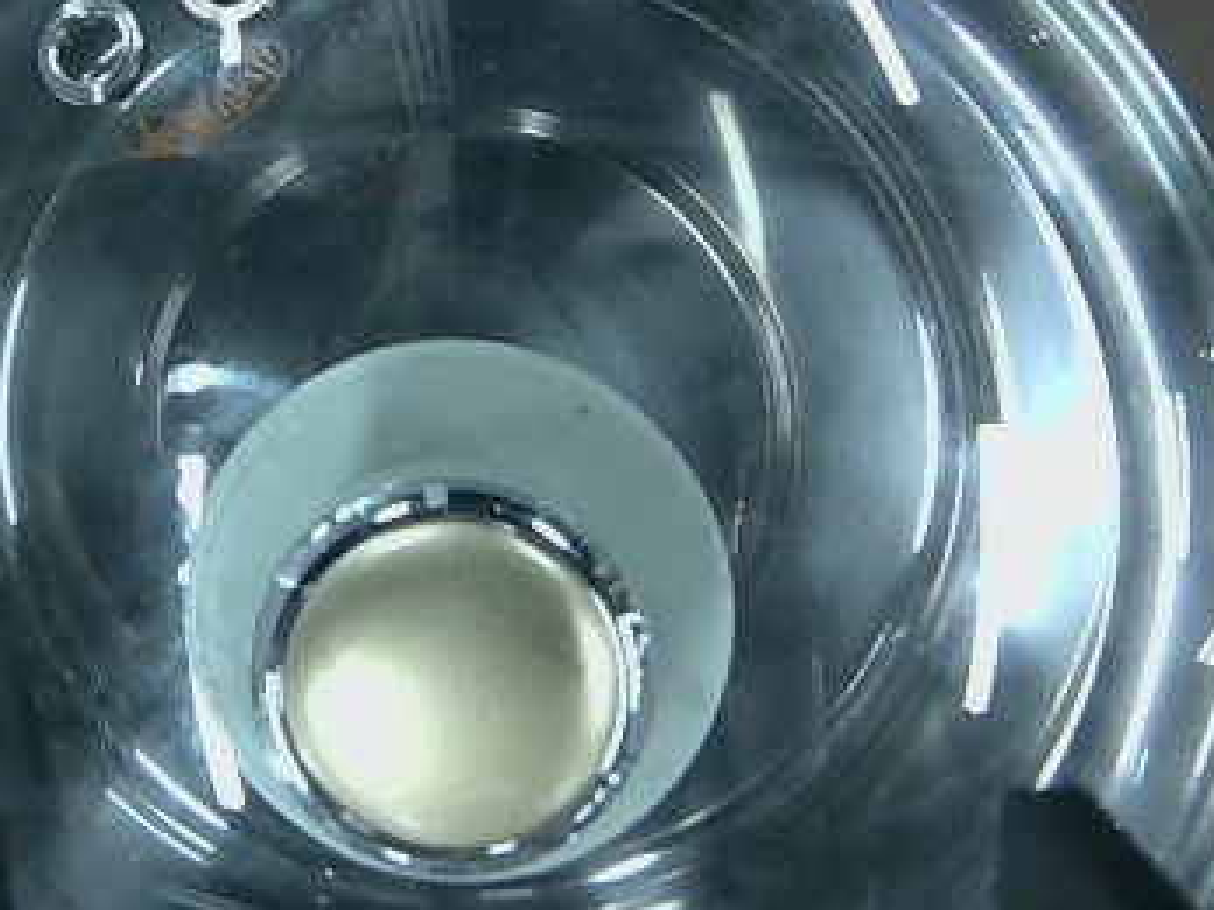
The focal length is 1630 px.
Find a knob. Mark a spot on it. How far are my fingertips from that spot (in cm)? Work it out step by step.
Where the fingertips would meet: pixel (490, 831), depth: about 16.0 cm
Knob: pixel (463, 694), depth: about 17.8 cm
Ahead = object depth - fingertip depth = 17.8 - 16.0 = 1.8 cm
Right of the fingertips: about -0.2 cm
Down from the fingertips: about -0.8 cm
Distance = sqrt(ahead^2 + right^2 + down^2) = sqrt(1.8^2 + (-0.2)^2 + (-0.8)^2) = 2.0 cm
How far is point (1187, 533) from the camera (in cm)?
24.1
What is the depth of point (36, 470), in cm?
28.5
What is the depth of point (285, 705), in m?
0.182
